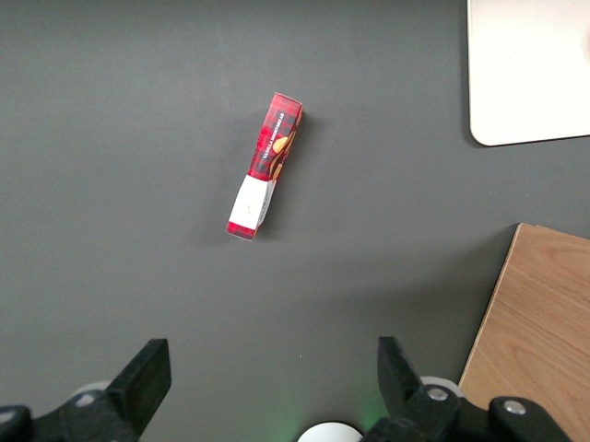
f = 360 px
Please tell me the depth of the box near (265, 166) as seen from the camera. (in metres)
roughly 0.497 m
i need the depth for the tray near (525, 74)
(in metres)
roughly 0.566 m
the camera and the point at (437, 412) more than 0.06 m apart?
yes
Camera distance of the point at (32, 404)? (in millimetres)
roughly 689 mm
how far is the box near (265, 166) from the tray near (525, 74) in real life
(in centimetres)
roughly 44.3 cm
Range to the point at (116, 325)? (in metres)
roughly 0.656 m
